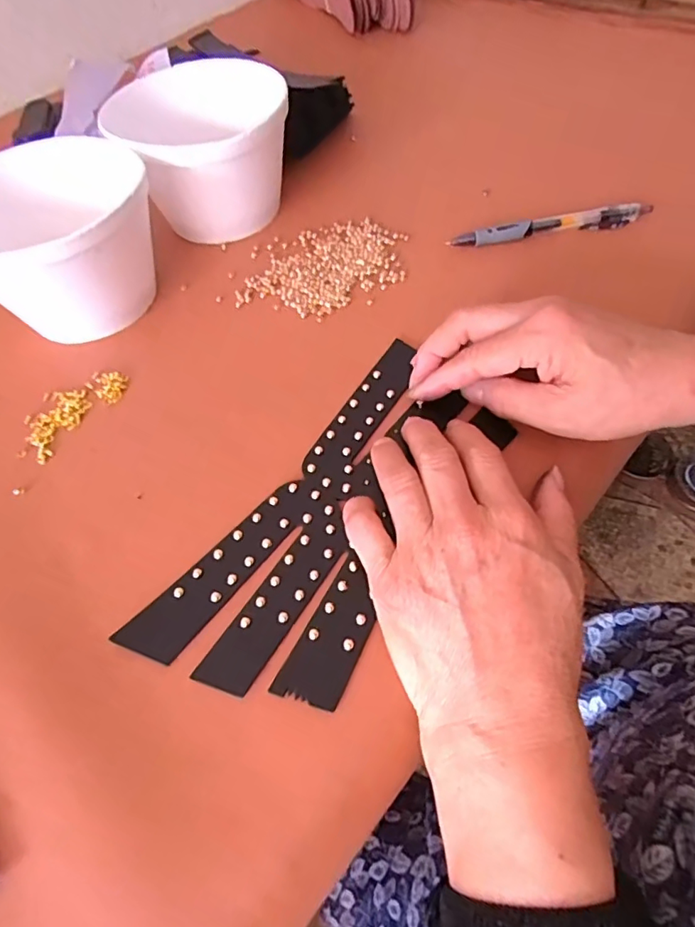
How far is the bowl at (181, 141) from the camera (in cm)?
39.1
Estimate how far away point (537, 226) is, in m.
0.366
